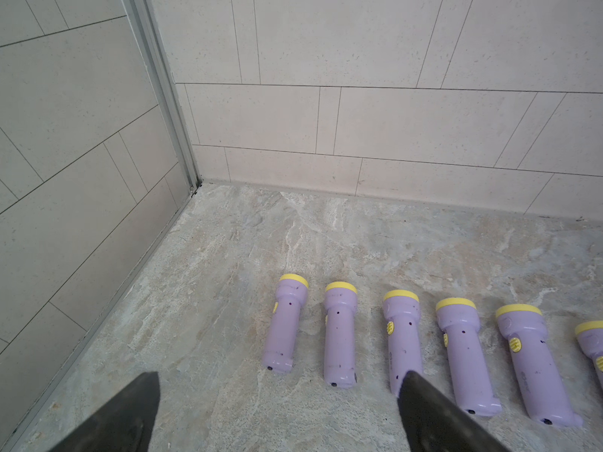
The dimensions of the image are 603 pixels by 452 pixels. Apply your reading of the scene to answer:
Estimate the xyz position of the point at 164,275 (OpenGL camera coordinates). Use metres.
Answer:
(-0.235, -0.080, -0.410)

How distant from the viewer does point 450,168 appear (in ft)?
1.726

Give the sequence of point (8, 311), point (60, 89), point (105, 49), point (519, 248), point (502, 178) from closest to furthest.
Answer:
point (8, 311)
point (60, 89)
point (105, 49)
point (519, 248)
point (502, 178)

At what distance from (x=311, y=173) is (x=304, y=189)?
0.039m

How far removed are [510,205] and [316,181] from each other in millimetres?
390

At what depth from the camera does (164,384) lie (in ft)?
0.980

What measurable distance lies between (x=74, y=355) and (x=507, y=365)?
60.3cm

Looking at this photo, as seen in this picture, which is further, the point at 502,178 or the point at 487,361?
the point at 502,178

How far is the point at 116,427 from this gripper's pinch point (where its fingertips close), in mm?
52

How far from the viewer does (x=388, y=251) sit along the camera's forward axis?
17.86 inches

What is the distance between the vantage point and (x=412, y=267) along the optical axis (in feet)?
1.413

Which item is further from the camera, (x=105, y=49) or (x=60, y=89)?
(x=105, y=49)

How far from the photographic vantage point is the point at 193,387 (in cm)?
29.9

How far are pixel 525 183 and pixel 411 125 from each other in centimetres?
24.1

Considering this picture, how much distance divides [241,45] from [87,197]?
35.4 centimetres

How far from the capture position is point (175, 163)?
0.550 metres

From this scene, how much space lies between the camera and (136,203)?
0.453m

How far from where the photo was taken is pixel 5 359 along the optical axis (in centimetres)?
27.3

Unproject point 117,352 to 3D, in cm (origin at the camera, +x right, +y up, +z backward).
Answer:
(-25.6, -16.5, -32.2)

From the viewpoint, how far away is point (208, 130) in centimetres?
56.1

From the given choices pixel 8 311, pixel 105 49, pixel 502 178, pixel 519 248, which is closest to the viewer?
pixel 8 311

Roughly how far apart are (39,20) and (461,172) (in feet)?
2.209

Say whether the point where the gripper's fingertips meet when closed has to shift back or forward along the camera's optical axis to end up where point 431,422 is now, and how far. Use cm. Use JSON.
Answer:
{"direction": "back", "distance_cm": 2.0}

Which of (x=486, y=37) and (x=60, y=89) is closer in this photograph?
(x=60, y=89)

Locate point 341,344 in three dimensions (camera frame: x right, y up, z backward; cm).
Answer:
(4.7, -13.5, -30.7)

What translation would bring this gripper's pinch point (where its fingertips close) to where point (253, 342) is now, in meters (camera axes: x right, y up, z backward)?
(-0.059, -0.097, -0.246)

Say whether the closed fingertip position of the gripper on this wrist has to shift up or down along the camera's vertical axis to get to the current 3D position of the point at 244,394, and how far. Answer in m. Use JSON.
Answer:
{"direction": "down", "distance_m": 0.138}
